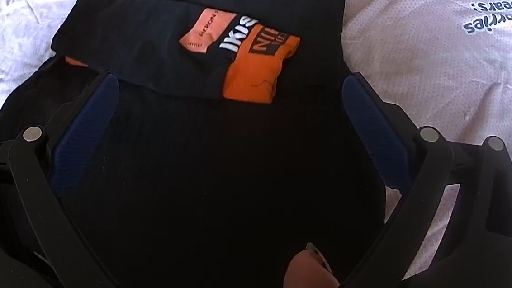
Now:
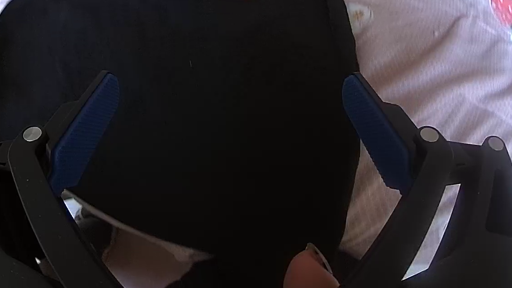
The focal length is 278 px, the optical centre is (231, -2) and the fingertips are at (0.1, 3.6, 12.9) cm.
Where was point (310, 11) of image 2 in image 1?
[332, 118]
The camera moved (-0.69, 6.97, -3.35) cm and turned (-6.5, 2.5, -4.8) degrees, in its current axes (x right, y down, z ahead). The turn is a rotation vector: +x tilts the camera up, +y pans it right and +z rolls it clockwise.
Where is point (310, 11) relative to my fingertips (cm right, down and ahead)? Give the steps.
Match in image 1: (332, 118)
Lens distortion: too large to triangulate
Estimated depth ~ 25.2 cm
Right of the camera ~ 7.4 cm
Down from the camera ~ 1.2 cm
From the fingertips = (right, down, depth) - fingertips = (7.4, 1.2, 25.2) - (0.1, 3.6, 12.9) = (7.3, -2.4, 12.3) cm
If I closed now, would that point be between the fingertips? no
